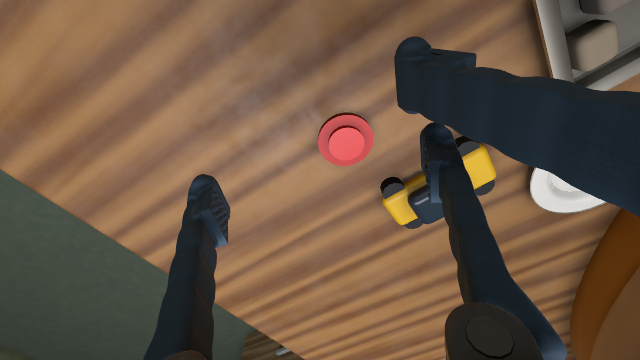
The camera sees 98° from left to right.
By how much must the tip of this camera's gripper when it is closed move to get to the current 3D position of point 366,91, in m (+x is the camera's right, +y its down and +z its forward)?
(0.047, -0.083, 0.104)

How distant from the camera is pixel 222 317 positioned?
171.1 centimetres

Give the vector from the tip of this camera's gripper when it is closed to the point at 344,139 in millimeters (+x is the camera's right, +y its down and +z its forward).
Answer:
(26, -37, 115)

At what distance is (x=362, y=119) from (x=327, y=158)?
0.188 ft

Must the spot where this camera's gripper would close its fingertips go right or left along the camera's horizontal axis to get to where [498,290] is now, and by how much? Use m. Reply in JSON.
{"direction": "right", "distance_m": 0.047}

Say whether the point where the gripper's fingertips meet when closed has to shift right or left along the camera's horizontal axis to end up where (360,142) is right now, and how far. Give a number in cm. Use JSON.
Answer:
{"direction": "right", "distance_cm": 4.3}

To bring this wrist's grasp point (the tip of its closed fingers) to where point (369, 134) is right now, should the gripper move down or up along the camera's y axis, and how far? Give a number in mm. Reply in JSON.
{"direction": "up", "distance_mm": 43}

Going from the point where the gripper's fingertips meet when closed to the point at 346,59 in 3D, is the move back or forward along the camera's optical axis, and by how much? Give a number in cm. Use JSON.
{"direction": "forward", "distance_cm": 8.7}

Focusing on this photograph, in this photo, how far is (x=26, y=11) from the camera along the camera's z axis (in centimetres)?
23.4

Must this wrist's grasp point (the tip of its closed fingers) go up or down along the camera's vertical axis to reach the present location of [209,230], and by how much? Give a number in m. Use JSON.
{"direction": "down", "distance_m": 0.032}

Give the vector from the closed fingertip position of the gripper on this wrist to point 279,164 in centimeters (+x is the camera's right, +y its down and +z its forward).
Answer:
(-4.6, -1.2, 14.6)

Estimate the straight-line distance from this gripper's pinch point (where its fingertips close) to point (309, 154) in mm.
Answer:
142

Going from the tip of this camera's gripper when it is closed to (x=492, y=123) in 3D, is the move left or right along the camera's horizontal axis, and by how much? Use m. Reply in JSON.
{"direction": "right", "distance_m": 0.054}

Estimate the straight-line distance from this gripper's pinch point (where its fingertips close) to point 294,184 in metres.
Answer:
0.17

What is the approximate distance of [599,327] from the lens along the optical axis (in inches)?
17.66

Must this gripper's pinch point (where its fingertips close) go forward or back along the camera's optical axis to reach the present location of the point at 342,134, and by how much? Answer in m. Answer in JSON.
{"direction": "forward", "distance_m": 0.112}

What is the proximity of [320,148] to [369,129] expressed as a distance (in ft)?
0.18

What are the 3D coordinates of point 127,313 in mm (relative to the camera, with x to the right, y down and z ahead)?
(-1143, 793, 1654)

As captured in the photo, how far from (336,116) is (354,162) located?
58mm

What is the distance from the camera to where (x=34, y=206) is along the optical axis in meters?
1.21
